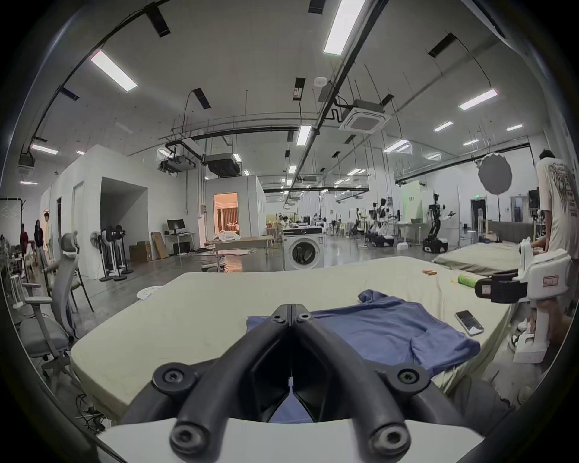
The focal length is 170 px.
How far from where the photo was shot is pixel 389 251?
4302 millimetres

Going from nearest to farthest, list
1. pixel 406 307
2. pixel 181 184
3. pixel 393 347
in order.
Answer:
pixel 393 347 < pixel 406 307 < pixel 181 184

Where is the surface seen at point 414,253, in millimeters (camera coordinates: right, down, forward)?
(3225, 574, 3649)

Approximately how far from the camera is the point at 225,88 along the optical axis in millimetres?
3947

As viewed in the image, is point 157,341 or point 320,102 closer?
point 157,341

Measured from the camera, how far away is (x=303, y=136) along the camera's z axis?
454.9cm

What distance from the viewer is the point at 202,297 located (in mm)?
797

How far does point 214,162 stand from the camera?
18.642 ft

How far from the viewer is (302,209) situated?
29.621 ft

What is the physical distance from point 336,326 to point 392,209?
25.861 feet

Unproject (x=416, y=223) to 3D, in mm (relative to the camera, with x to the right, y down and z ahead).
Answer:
(4004, -255, 4464)

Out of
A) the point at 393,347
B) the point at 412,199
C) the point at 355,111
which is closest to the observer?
the point at 393,347

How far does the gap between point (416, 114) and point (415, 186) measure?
3.69 m

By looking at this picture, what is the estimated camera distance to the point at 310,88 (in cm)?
435.3

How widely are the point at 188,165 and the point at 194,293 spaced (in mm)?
6614

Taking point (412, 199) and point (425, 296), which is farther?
point (412, 199)

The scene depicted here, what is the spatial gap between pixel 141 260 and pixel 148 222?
4.113ft

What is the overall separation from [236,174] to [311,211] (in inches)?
169.03

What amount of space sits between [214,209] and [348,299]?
752.5 cm

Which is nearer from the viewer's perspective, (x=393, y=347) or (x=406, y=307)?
(x=393, y=347)

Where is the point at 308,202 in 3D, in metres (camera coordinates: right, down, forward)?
(1.007, -1.573, 9.089)

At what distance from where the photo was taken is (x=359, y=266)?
125.0 centimetres

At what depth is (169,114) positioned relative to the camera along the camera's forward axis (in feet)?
14.42
